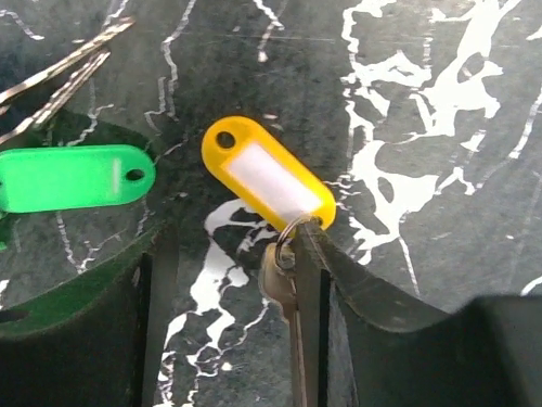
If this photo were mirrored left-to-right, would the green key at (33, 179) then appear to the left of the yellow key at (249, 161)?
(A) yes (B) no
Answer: B
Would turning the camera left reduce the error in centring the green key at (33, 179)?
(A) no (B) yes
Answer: B
